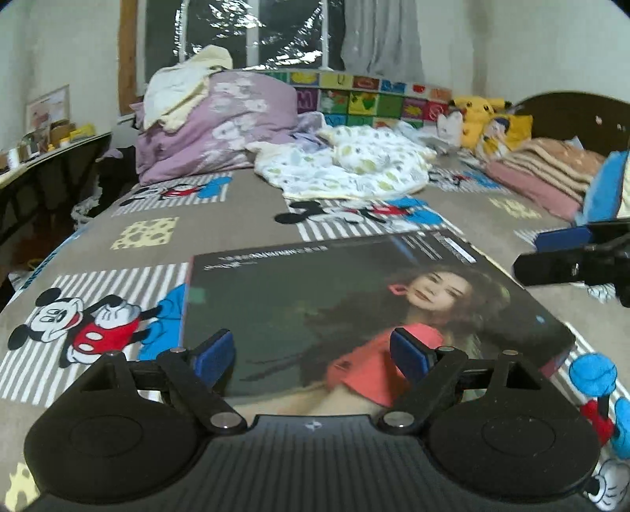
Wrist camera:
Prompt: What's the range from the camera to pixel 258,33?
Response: 1210 millimeters

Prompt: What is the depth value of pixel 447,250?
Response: 277 millimeters

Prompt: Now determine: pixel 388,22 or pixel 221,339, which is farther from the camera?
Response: pixel 388,22

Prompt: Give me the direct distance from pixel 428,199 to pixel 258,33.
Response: 1301 millimeters

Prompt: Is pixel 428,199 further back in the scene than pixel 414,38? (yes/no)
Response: no

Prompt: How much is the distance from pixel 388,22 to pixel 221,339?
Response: 1790 millimeters

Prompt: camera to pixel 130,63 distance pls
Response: 1119 millimeters

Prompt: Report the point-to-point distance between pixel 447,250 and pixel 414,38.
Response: 1737 millimeters

